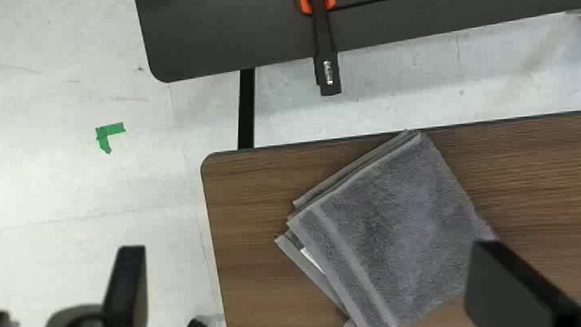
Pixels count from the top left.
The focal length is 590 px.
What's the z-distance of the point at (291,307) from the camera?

It's roughly 68.0 centimetres from the lens.

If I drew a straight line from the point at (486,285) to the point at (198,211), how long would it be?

roughly 134.1 centimetres

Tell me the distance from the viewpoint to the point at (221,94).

137.9 centimetres, roughly.

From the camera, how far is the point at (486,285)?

Somewhere near 15.5 centimetres.

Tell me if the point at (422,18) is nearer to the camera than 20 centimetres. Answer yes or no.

no

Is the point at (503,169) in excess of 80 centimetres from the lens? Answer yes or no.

no

